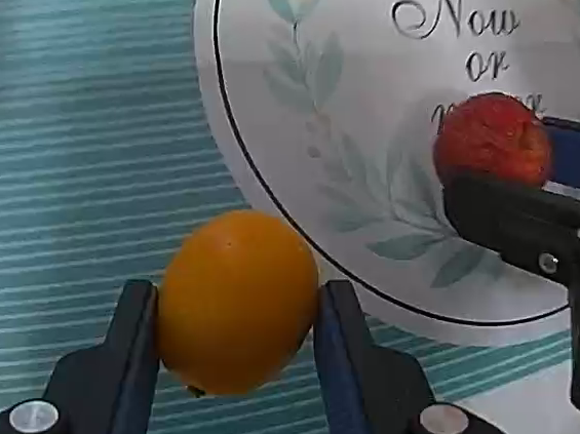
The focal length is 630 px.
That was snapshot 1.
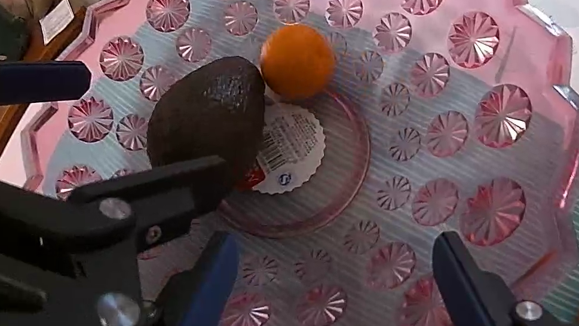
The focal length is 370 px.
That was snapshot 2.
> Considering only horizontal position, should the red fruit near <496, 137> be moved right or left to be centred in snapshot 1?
left
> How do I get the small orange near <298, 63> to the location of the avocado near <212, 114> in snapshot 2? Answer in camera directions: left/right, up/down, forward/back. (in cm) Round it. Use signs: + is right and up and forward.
(-4, -3, -2)
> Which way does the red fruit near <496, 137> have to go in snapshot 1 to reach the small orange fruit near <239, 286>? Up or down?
down
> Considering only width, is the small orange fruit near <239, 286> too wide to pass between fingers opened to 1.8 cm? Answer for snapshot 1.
yes
